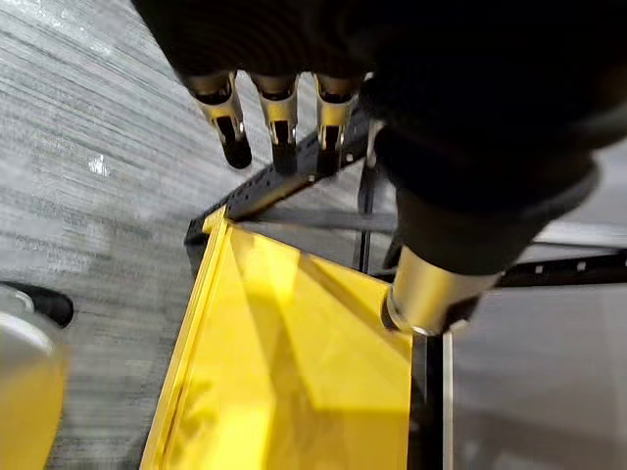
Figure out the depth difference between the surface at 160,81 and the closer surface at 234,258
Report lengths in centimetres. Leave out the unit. 22.8
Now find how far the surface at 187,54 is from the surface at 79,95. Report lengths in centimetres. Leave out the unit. 66.4
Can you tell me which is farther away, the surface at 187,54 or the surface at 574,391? surface at 574,391
